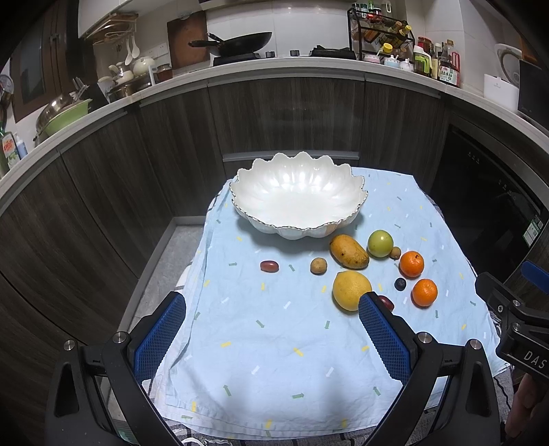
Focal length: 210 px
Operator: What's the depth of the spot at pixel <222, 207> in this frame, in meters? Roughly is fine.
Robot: 0.47 meters
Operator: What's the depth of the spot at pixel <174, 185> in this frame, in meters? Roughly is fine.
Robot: 0.98 meters
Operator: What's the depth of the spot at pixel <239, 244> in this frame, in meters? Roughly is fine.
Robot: 0.40 meters
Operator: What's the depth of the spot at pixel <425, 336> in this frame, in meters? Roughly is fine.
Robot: 0.06 meters
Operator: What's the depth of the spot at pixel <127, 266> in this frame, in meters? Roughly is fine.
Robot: 0.75 meters
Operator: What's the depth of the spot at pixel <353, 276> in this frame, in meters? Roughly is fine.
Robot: 0.27 meters
